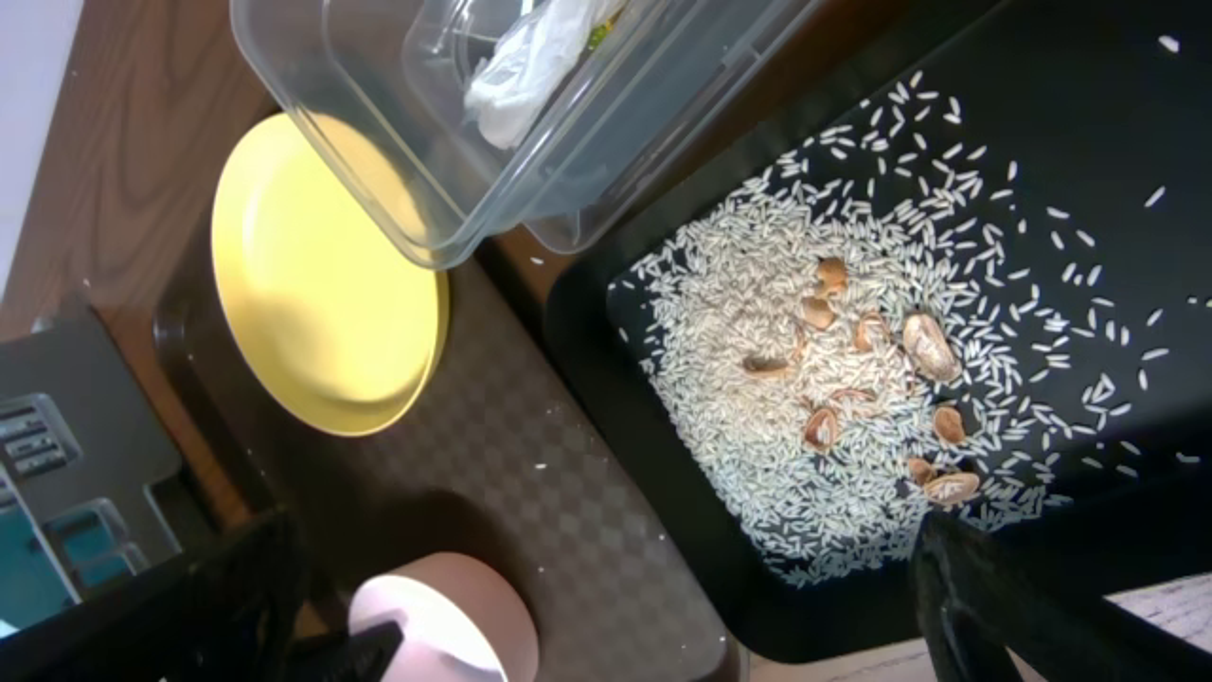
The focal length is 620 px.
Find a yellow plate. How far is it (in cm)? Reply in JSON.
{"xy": [334, 309], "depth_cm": 37.3}
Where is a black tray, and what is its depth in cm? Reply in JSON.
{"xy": [1125, 540], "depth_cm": 20.7}
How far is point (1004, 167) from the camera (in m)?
0.21
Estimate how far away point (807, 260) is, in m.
0.24
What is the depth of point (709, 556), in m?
0.28
